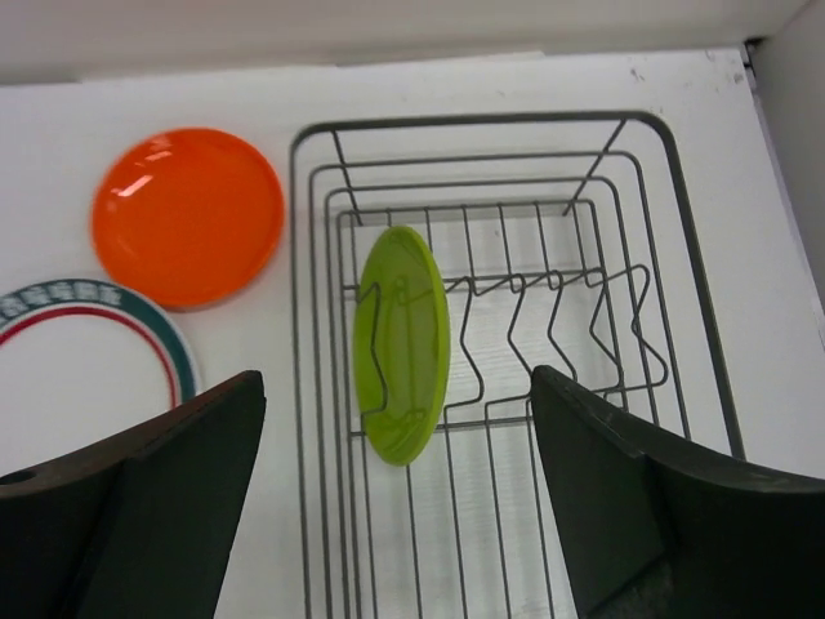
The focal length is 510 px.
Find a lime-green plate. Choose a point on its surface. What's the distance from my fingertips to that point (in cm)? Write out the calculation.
Where the fingertips would meet: at (397, 379), depth ≈ 14.9 cm
Lime-green plate: at (402, 316), depth ≈ 30.1 cm
Forward = object depth − fingertip depth = 30.1 − 14.9 = 15.2 cm
Right of the fingertips ≈ -0.2 cm
Down from the fingertips ≈ -1.7 cm
Distance = √(forward² + right² + down²) = √(15.2² + (-0.2)² + (-1.7)²) = 15.3 cm
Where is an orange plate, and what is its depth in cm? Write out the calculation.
Pixel: (187, 212)
Opposite edges: (107, 173), (269, 257)
Span in pixels = √((269 − 107)² + (257 − 173)²) = 182 px
True span ≈ 14.8 cm
Depth = focal length × true span ÷ span in pixels = 510 × 14.8 ÷ 182 = 41.5 cm
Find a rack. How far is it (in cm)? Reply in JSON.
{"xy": [543, 213], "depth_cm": 43.4}
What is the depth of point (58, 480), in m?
0.07
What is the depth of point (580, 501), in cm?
10.5
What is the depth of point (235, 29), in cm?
41.4
